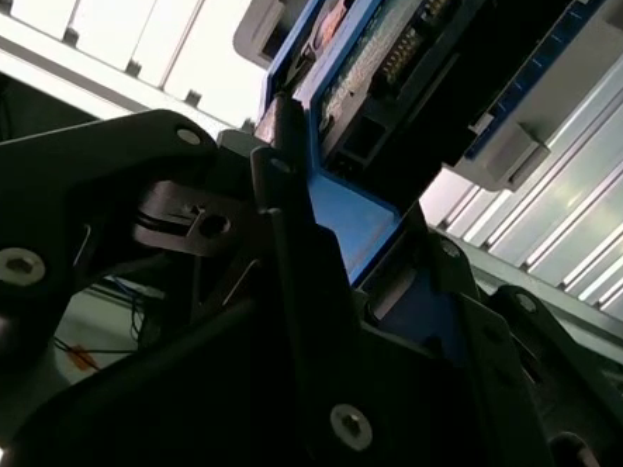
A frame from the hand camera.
What's the distance from my viewpoint to the surface at (132, 402), in millimeters?
Answer:
62 mm
Which of these is closer to the viewer: the surface at (86, 64) or the surface at (144, 328)?
Answer:
the surface at (86, 64)
The surface at (277, 66) and the surface at (374, 93): which one is nearer to the camera?
Answer:
the surface at (374, 93)
Which of these two is further from the camera: the surface at (577, 334), the surface at (395, 71)?
Answer:
the surface at (577, 334)
Please estimate how far the surface at (144, 328) lies from the surface at (277, 66). (Unit: millimeters)
Answer:
1147 mm
How long would a straight line from the surface at (577, 334) to the surface at (374, 93) be, in millimeters?
Answer:
425 mm
What is the direct line distance between the surface at (395, 71) and the surface at (132, 402), in millimeters?
Answer:
90 mm
